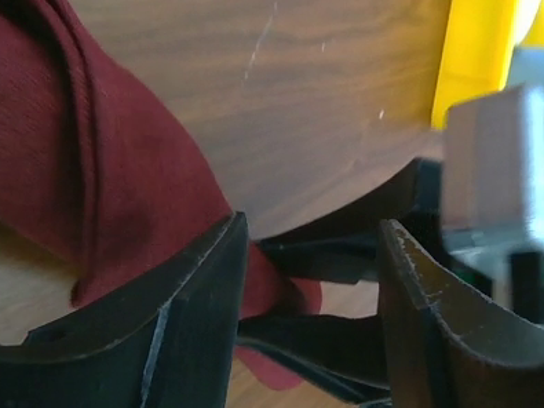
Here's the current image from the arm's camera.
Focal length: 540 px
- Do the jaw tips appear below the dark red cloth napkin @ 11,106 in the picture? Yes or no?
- Yes.
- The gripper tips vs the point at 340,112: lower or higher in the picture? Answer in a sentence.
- In the picture, the gripper tips appear lower than the point at 340,112.
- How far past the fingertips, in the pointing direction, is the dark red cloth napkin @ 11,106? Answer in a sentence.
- The gripper's remaining advance to be level with the dark red cloth napkin @ 11,106 is 0.7 inches.
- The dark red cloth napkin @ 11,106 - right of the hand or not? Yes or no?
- No.
